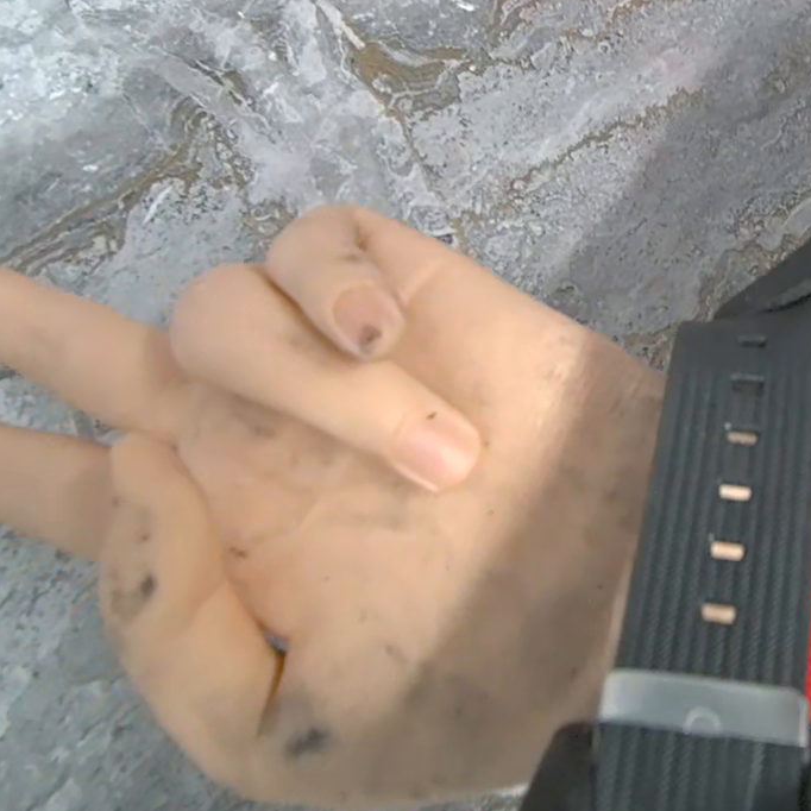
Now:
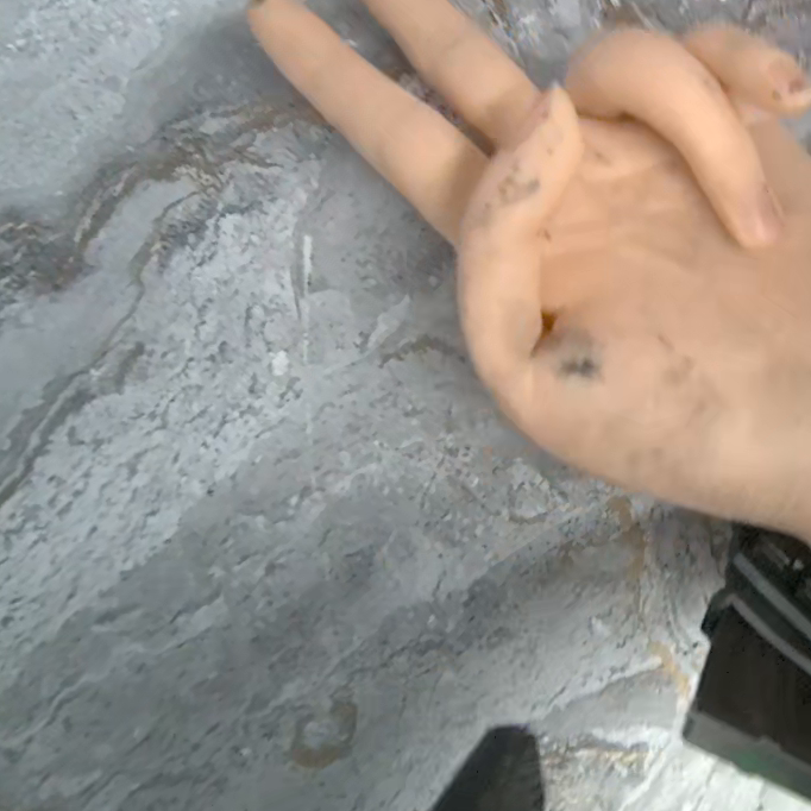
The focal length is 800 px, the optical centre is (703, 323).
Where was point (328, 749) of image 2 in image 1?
out of view
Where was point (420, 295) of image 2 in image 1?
hidden
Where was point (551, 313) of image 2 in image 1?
moved
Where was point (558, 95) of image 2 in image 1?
moved
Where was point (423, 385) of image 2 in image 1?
hidden
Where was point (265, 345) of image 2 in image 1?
hidden
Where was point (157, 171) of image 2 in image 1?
out of view
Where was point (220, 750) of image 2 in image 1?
out of view
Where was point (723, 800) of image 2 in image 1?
out of view
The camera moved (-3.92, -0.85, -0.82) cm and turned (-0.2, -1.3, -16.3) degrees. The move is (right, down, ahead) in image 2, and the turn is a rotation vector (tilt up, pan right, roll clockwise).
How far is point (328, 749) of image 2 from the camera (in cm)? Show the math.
In image 1: out of view, so can't triangulate
Estimated depth ≈ 17.0 cm
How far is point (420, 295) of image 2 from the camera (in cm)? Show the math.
In image 1: hidden, so can't triangulate
Estimated depth ≈ 19.6 cm
